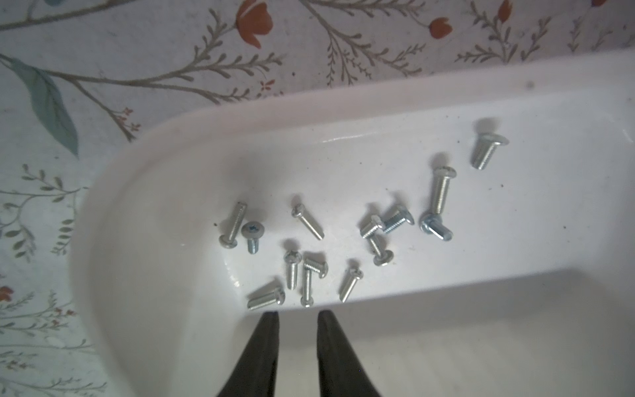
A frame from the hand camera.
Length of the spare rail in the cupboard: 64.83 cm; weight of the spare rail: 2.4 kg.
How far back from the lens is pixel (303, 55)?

Close to 0.099 m.

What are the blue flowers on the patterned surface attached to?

The flowers are orange-red, not blue, and they're on printed stems.

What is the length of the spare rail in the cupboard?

The spare rail in the cupboard is 64.83 cm long.

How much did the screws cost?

I can't tell what the screws cost from the photo.

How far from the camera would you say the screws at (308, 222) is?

Roughly 0.119 m.

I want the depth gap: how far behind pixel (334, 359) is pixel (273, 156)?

Roughly 0.040 m farther from the camera.

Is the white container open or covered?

The white container is open at the top.

